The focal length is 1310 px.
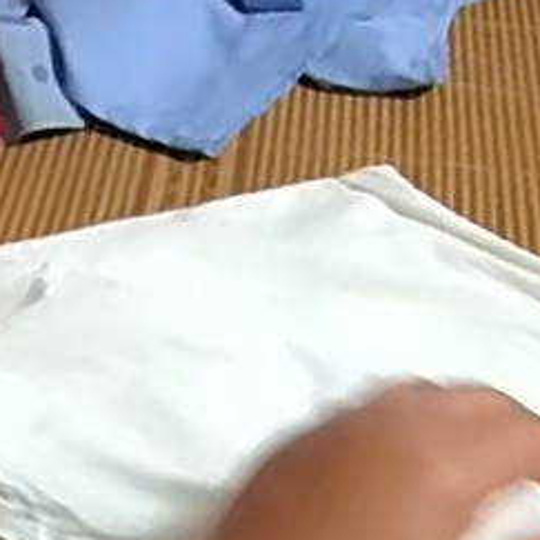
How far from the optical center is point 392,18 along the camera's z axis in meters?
0.748

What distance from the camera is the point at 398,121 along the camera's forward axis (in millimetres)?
708

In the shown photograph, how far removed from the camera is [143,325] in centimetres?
51.4

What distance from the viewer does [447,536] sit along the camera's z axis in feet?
1.238

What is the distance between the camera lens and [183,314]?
0.520m

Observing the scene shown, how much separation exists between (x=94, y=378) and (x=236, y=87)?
0.252 meters

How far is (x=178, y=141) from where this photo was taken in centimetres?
67.1

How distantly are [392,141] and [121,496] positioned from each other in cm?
29.5

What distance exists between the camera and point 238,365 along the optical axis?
1.674 ft

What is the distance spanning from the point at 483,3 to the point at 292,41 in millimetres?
128

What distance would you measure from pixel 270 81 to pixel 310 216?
0.407ft

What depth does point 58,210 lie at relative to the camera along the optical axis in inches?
25.53

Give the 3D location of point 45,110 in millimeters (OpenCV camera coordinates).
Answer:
(-116, -82, 667)

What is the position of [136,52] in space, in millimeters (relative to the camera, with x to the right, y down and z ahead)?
(-72, -117, 697)

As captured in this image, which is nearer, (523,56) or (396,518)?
(396,518)

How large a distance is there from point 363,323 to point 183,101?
193mm

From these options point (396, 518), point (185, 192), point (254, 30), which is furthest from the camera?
point (254, 30)

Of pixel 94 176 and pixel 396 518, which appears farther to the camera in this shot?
pixel 94 176

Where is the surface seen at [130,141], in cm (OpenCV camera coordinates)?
(-7.2, -6.6, 67.2)

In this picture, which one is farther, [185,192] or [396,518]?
[185,192]

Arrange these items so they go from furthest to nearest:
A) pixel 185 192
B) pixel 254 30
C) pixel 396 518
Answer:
pixel 254 30 > pixel 185 192 > pixel 396 518

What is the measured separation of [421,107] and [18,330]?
0.979 ft

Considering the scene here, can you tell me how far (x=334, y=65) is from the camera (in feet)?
2.334
